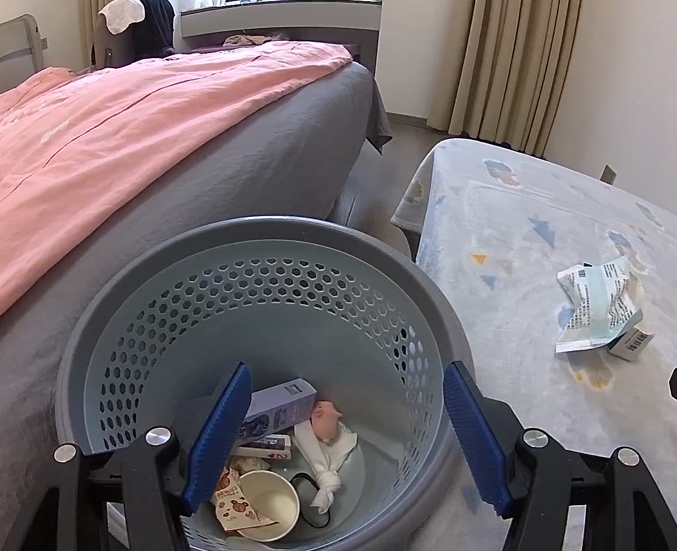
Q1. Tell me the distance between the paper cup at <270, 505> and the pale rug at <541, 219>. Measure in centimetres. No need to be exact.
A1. 43 centimetres

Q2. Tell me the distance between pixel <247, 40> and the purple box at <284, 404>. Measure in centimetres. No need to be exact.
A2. 231 centimetres

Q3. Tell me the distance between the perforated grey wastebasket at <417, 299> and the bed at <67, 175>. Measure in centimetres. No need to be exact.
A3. 34 centimetres

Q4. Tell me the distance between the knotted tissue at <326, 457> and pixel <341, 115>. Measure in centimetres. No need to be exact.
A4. 68 centimetres

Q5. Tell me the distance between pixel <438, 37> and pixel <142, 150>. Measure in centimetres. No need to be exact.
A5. 185 centimetres

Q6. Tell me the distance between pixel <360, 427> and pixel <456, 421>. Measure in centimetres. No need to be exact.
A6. 32 centimetres

